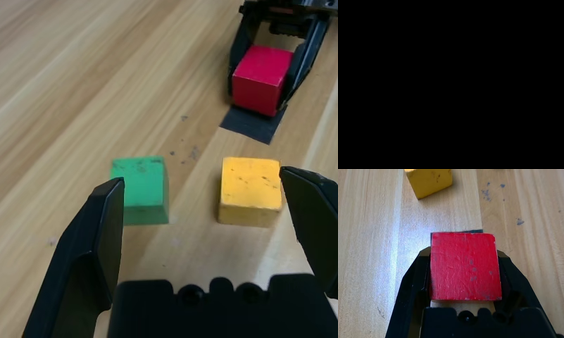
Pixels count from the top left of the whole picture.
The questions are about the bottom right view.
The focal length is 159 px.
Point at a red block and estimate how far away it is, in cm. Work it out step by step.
Position in the image: (464, 265)
Endpoints: (430, 266), (498, 266)
Size in the image = 498 − 430 = 68 px
True size ≈ 4.5 cm
Distance from the camera = focal length × true size ÷ size in the image = 159 × 4.5 ÷ 68 = 10.5 cm
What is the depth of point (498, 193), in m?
0.162
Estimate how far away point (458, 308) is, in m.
0.127
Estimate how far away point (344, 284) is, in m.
0.144
